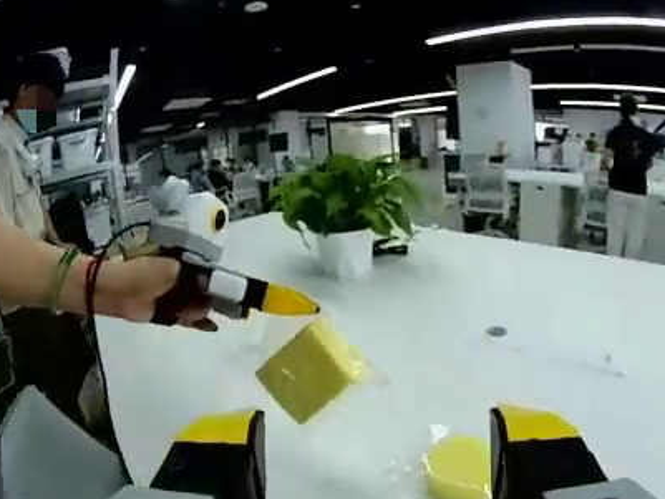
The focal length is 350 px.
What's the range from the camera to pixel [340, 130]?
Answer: Pixel [340, 130] sits about 5918 millimeters away.
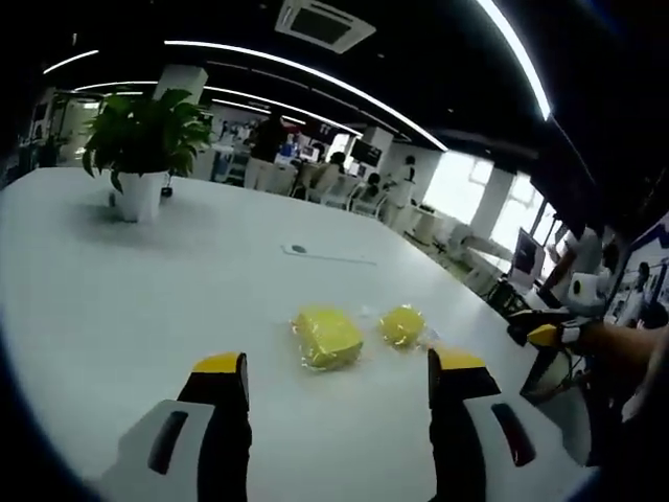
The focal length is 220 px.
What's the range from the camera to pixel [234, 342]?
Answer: Pixel [234, 342] sits about 256 millimeters away.
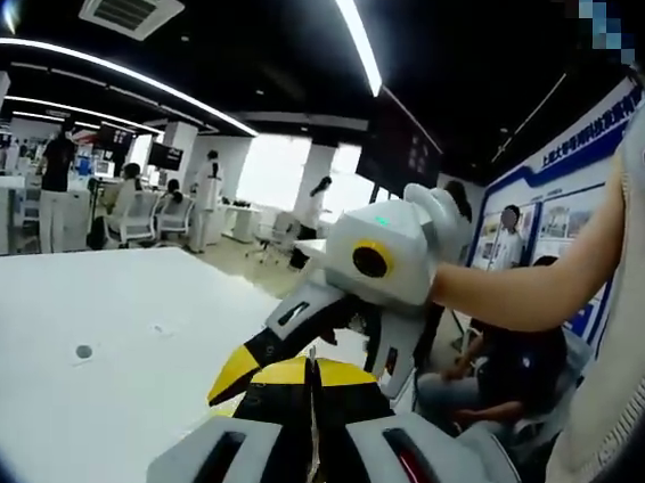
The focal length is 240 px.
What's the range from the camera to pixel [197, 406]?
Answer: Pixel [197, 406] sits about 302 millimeters away.
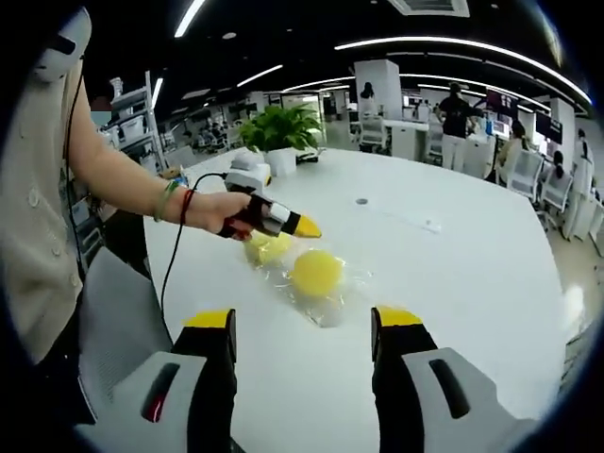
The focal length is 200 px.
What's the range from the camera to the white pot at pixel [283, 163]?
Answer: The white pot at pixel [283, 163] sits about 855 millimeters away.
